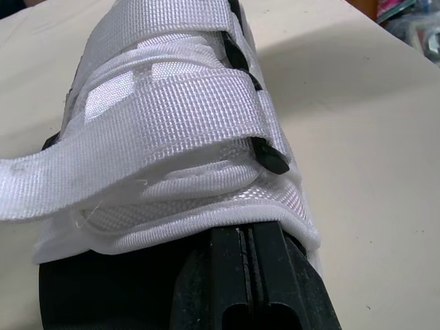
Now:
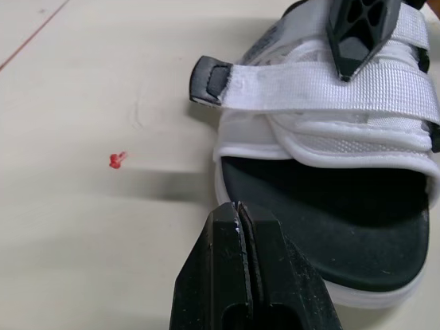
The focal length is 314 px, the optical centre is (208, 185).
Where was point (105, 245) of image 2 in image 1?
out of view
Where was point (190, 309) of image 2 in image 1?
on the gripper
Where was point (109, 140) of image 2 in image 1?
out of view
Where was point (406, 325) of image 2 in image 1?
out of view
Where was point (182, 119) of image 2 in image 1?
hidden
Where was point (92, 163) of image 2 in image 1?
out of view
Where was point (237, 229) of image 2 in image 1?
on the gripper
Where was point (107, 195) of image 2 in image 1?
out of view
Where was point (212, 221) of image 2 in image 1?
on the gripper
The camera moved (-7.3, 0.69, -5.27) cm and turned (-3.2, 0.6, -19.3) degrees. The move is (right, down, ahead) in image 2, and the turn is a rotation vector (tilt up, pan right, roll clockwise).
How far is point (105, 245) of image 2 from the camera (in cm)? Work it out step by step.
Match in image 1: out of view, so can't triangulate
Depth by eye ≈ 14.8 cm
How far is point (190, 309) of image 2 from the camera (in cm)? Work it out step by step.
Match in image 1: it moves with the camera, so can't triangulate
Depth by eye ≈ 5.8 cm
